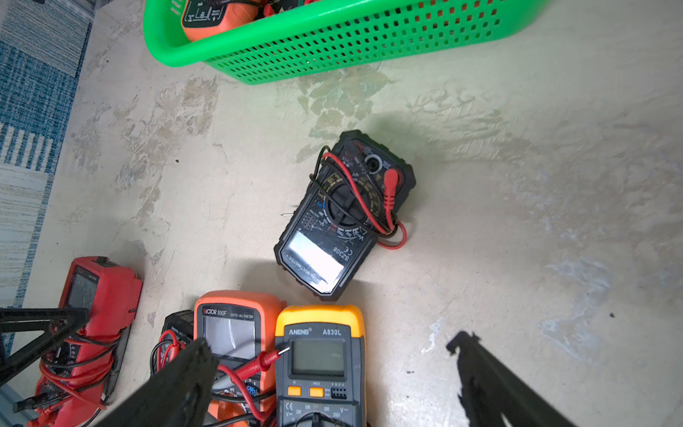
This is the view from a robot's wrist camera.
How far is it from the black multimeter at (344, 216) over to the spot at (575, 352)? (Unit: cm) 16.9 cm
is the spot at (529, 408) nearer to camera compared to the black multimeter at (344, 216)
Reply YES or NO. YES
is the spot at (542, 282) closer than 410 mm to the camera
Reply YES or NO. YES
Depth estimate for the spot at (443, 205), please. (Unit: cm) 20.8 cm
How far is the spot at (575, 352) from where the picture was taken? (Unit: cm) 16.6 cm
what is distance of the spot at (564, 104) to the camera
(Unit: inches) 7.4 in
